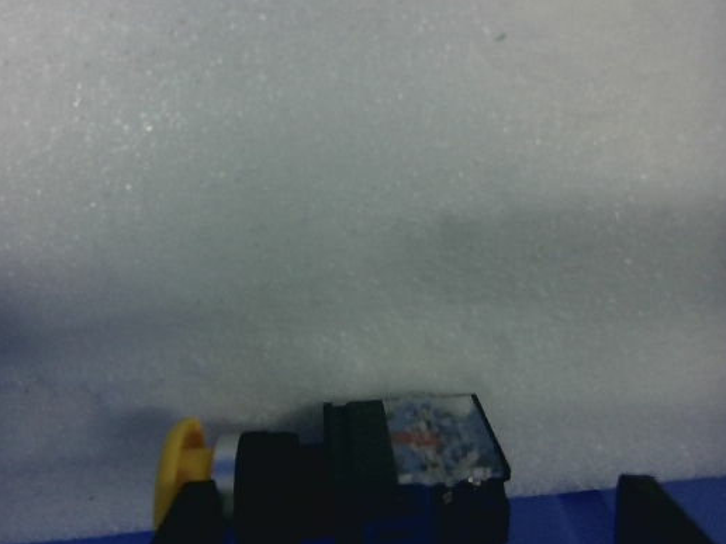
Is the yellow-capped button at pixel (358, 489) nearer the camera than pixel (304, 324), or is it the reverse?
=> Depth-wise, of the yellow-capped button at pixel (358, 489) and pixel (304, 324), the nearer is the yellow-capped button at pixel (358, 489).
Could you tell me how far apart the yellow-capped button at pixel (358, 489) and pixel (304, 324) really are?
=> Between the yellow-capped button at pixel (358, 489) and pixel (304, 324), the distance is 1.8 inches.
Looking at this photo, is pixel (55, 449) or pixel (175, 439) farther from where the picture was taken?
=> Of pixel (55, 449) and pixel (175, 439), the one with the larger depth is pixel (55, 449).
Depth of pixel (481, 215) from the viewer?
=> In this image, the depth of pixel (481, 215) is roughly 6.4 inches.
What distance separates pixel (483, 473) from the camera?
=> The camera is separated from pixel (483, 473) by 5.6 inches.
Pixel (161, 34) is how far from the camera?
=> From where the picture was taken, pixel (161, 34) is about 6.1 inches away.
